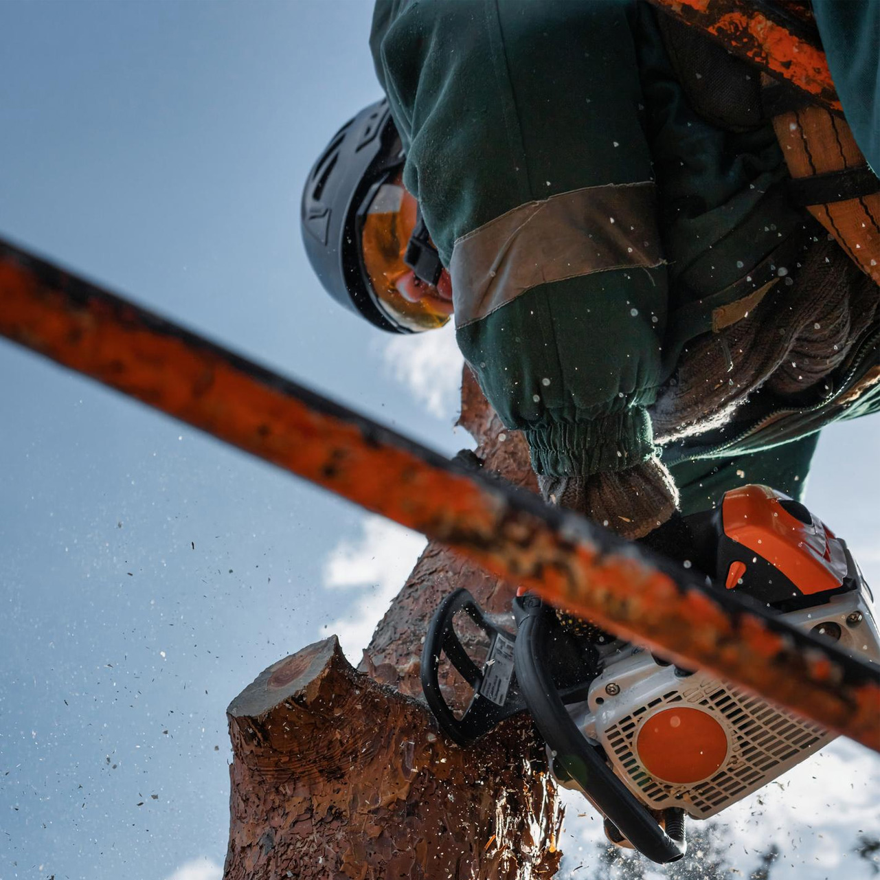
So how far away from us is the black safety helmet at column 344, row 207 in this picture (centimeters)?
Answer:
The depth is 150.2 cm.
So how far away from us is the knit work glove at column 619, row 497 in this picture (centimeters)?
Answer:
The depth is 95.6 cm.
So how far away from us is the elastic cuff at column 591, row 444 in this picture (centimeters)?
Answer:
The depth is 94.5 cm.
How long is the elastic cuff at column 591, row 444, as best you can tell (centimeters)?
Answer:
About 9.0 cm, I think.
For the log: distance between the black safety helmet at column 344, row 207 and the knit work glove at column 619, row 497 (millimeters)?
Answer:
Approximately 677 mm.
